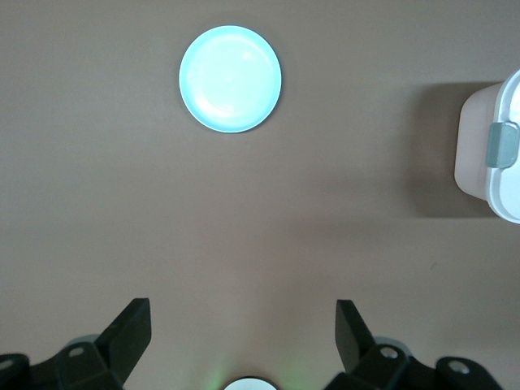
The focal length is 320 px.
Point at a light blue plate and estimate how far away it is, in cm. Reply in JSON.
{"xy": [230, 73], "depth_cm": 57.4}
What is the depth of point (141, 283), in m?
0.661
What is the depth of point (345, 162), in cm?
60.8
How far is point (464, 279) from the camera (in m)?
0.649
